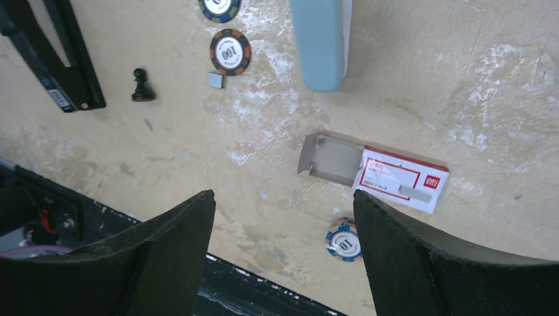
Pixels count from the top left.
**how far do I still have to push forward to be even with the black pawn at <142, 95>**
approximately 161 millimetres

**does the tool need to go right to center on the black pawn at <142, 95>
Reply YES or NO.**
NO

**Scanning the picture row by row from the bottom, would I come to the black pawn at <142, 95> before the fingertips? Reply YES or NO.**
NO

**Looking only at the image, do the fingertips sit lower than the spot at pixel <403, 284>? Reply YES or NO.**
NO

